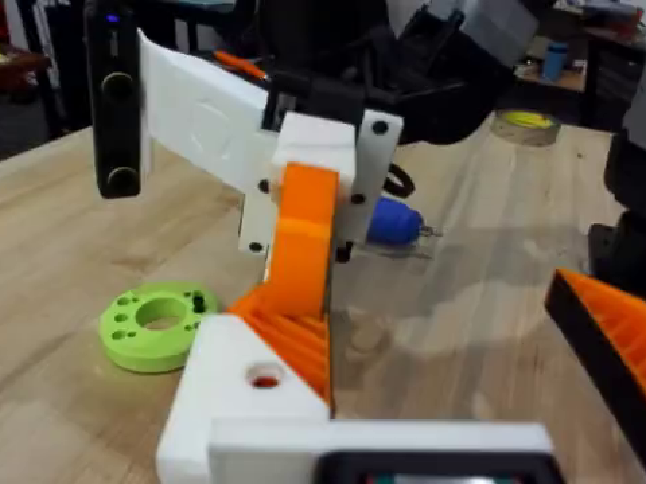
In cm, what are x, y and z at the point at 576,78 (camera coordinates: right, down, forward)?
(115.8, -74.6, 223.7)

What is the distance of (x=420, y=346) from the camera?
1.293 ft

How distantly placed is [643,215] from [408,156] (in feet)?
1.186

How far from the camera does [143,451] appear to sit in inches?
11.96

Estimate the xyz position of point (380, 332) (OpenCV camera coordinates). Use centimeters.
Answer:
(4.7, 7.5, 40.5)

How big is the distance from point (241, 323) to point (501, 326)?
31.9cm

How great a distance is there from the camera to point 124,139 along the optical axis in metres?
0.264

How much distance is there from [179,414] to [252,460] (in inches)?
0.95

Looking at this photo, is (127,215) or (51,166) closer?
(127,215)

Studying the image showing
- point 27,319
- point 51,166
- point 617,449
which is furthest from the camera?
point 51,166

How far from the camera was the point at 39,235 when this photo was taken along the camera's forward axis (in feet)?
1.619

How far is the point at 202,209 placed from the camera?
1.825 ft

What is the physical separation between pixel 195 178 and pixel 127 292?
25.4cm

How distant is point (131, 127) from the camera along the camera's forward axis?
261mm

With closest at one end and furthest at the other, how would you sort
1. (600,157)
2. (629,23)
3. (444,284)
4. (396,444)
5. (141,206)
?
(396,444)
(444,284)
(141,206)
(600,157)
(629,23)

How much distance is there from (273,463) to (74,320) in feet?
1.137

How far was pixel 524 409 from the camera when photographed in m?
0.349

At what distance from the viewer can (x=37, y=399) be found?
33.1cm

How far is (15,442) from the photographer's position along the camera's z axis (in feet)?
0.996

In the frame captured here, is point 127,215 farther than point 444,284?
Yes

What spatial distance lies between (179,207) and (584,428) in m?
0.441

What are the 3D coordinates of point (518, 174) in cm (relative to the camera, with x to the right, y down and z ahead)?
(27.7, -9.6, 69.1)

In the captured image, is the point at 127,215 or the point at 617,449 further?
the point at 127,215
